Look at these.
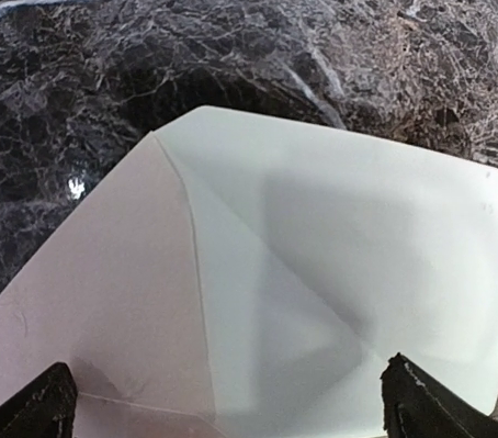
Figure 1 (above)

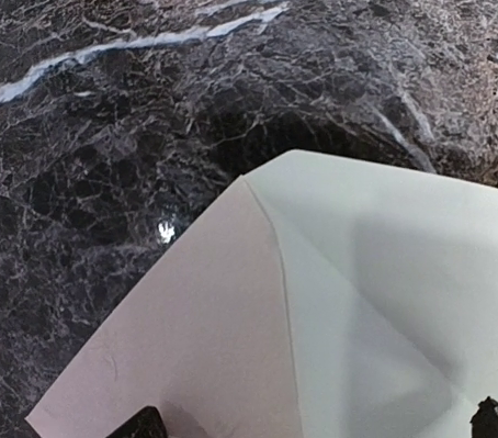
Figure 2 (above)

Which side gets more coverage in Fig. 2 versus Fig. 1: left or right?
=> left
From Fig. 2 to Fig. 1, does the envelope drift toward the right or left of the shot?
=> left
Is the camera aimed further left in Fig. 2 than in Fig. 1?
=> yes
